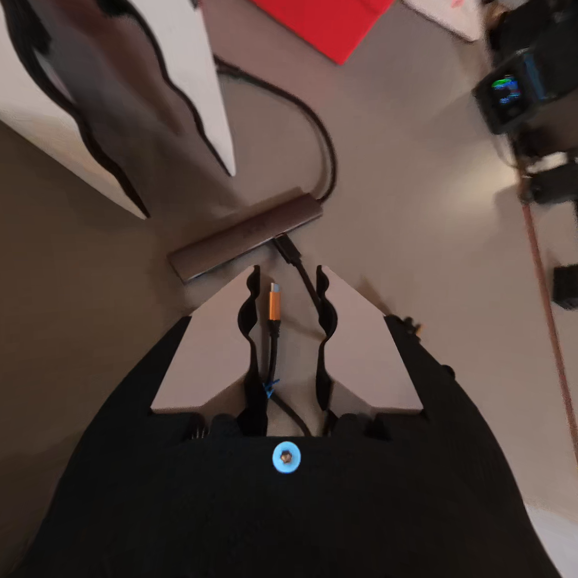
measured depth of the point at 497,59:
40.0 centimetres
the point at 346,234 depth estimate:
21.8 centimetres
farther object (the point at 549,303 | the point at 175,402):
the point at 549,303
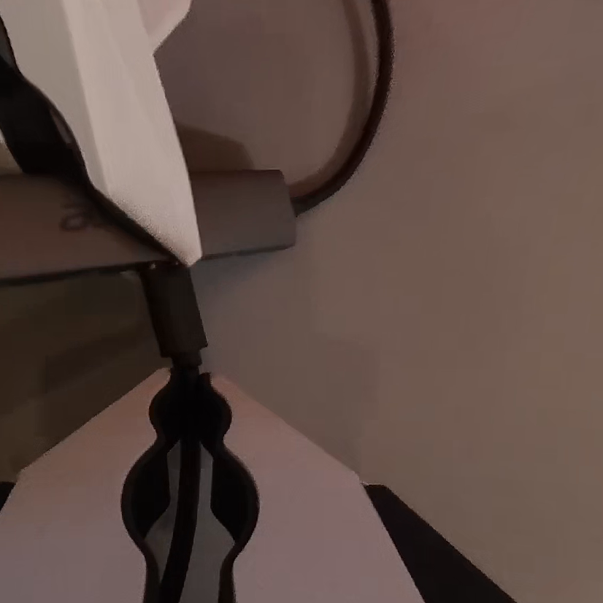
measured depth of the point at 190,253:
13.4 centimetres
the point at 509,248 depth estimate:
20.0 centimetres
farther object (the point at 225,388 | the point at 26,517):
the point at 225,388
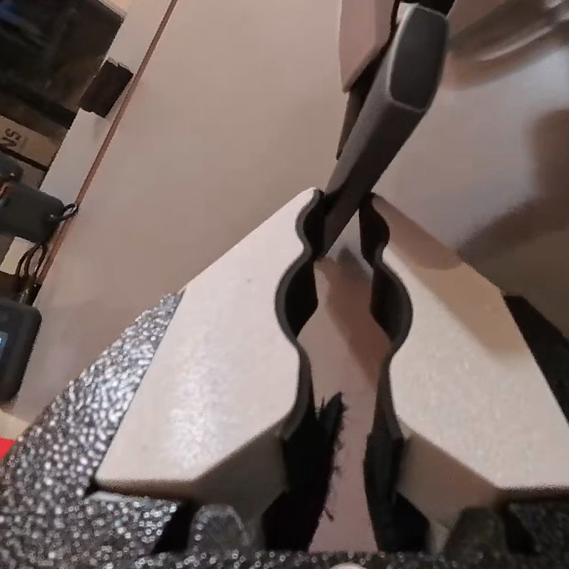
measured depth of the point at 377,242:
11.8 centimetres
the point at 118,91 depth estimate:
53.0 centimetres
farther object (the point at 325,32 | the point at 76,394):
the point at 325,32
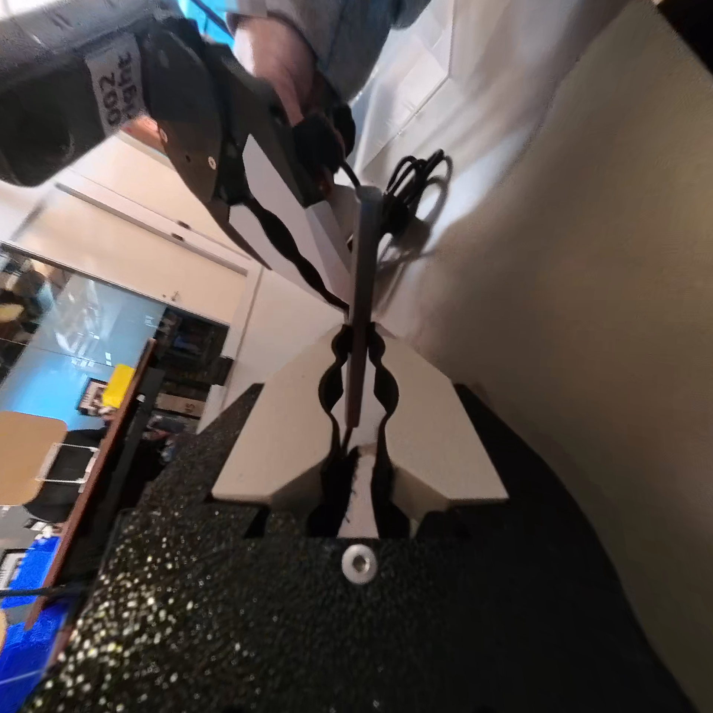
measured depth of the point at 46,421:
126.8 centimetres
the point at 672,154 depth estimate:
10.6 centimetres
farther object (the point at 683,106 | the point at 113,244):
the point at 113,244
